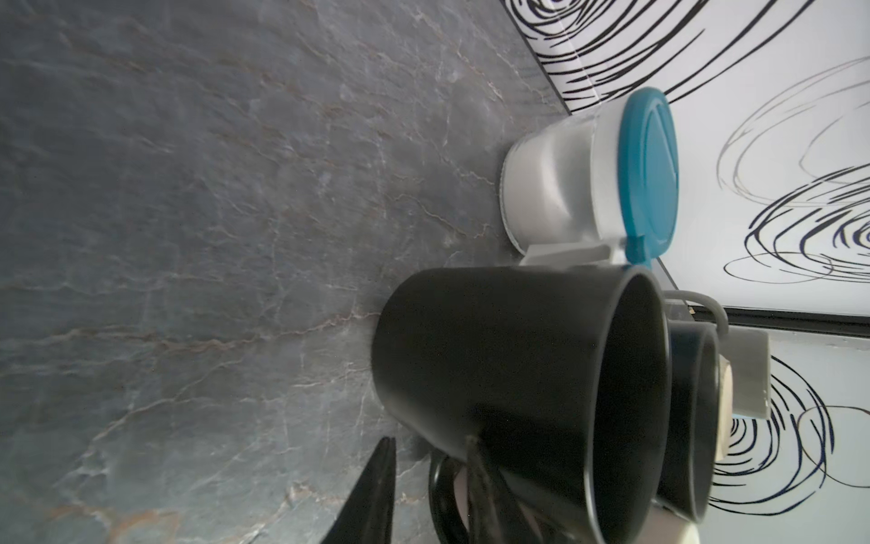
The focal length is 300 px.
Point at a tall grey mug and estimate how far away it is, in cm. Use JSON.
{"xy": [524, 356], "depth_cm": 8.4}
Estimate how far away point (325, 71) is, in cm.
12.6
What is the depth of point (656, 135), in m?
0.156
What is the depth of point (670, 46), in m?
0.246
